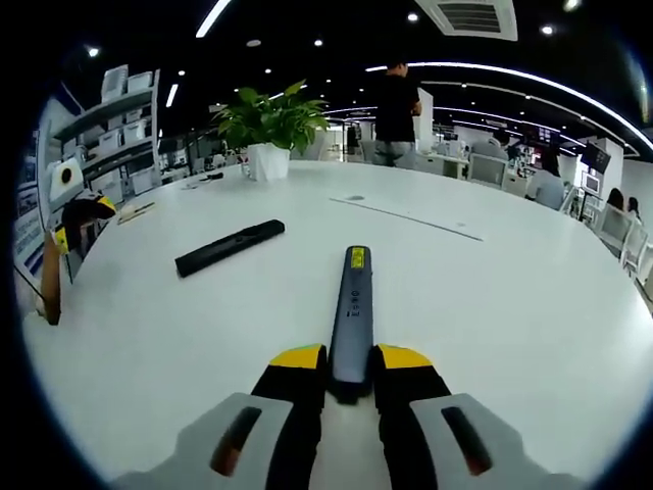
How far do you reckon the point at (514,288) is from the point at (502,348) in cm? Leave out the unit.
8.8
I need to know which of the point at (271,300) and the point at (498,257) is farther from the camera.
point at (498,257)
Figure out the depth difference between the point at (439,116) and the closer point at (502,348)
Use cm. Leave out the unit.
507.7
